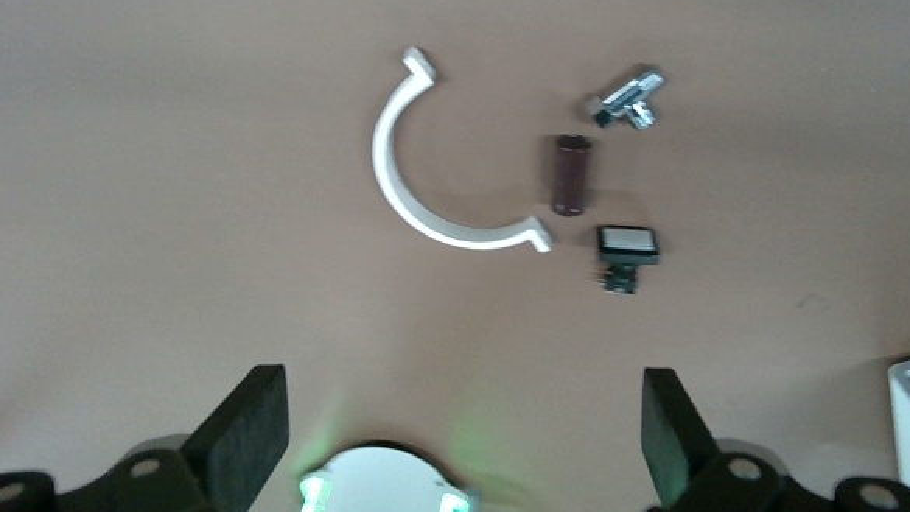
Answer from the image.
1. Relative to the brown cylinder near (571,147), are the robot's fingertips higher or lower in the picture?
lower
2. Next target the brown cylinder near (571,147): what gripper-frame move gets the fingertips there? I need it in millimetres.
64 right, then 55 up, then 315 forward
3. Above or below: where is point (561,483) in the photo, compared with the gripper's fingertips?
below
